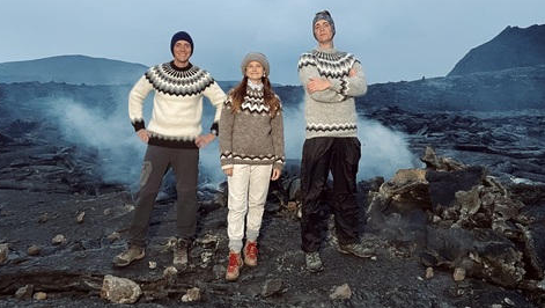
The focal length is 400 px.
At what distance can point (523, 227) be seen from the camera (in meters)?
4.31

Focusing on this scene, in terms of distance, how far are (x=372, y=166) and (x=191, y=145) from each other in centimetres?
604

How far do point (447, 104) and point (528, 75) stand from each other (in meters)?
11.3

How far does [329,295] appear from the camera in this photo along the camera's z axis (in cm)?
350

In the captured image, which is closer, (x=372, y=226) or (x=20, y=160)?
(x=372, y=226)

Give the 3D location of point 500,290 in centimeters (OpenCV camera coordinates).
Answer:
(210, 125, 367)

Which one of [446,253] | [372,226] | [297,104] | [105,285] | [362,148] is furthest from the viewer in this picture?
[297,104]

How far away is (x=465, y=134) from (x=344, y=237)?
43.0ft

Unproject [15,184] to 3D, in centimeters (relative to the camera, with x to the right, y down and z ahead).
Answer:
(-566, 67, 906)

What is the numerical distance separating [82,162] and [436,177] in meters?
9.86

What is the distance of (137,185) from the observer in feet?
25.3

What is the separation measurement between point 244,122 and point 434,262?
2391 mm

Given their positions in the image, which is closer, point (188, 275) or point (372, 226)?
point (188, 275)

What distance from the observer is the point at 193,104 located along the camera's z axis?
3988 millimetres

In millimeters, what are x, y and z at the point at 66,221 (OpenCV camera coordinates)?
(-3126, 1026, 6237)

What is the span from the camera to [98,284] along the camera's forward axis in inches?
147

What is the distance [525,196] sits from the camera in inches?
214

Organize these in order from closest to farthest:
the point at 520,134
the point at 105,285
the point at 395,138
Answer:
the point at 105,285, the point at 395,138, the point at 520,134

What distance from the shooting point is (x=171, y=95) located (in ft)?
12.7

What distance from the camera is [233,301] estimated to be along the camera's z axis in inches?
133

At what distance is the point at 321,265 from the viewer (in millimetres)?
3934

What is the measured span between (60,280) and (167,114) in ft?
6.03
